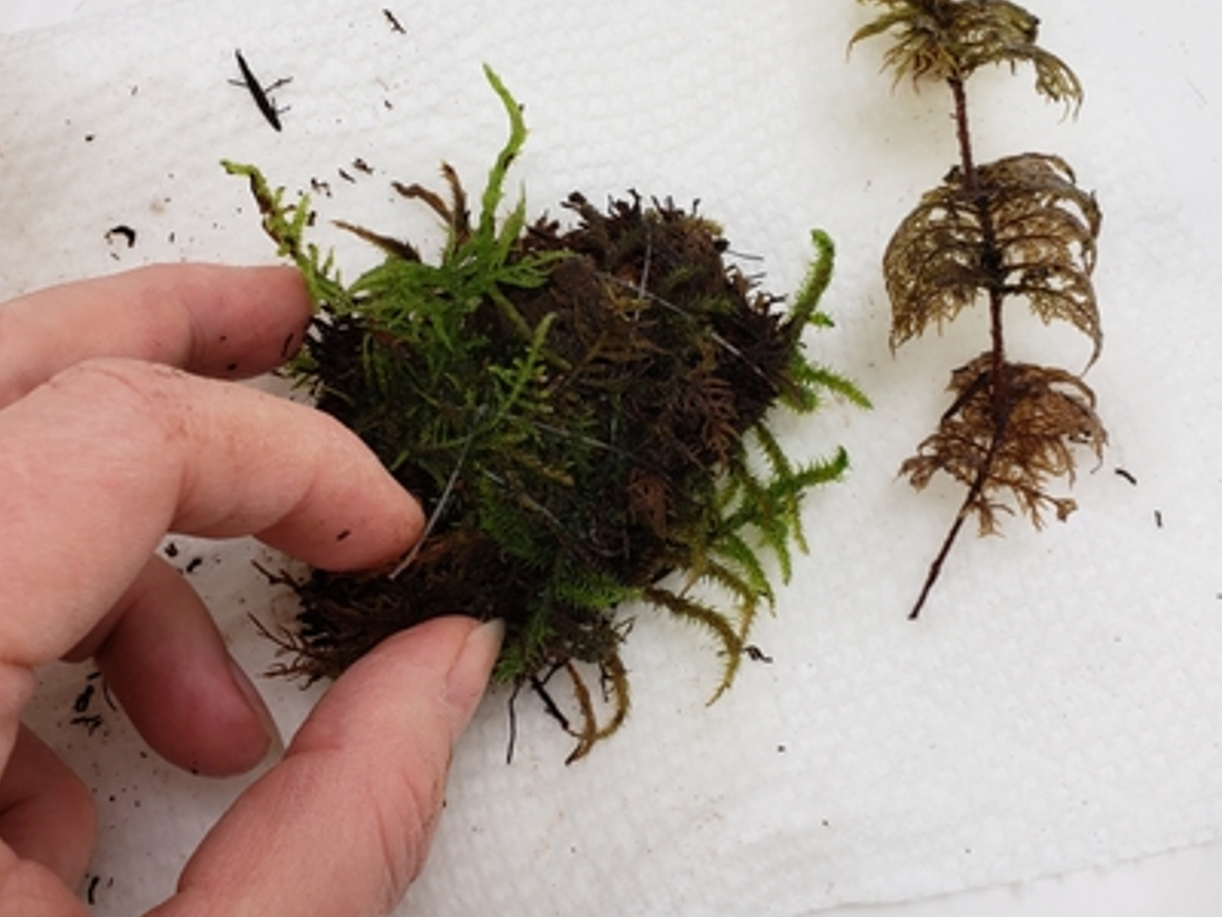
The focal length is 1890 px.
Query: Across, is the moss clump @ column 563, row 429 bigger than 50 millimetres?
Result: yes
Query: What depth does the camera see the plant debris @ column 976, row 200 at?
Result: approx. 248 millimetres
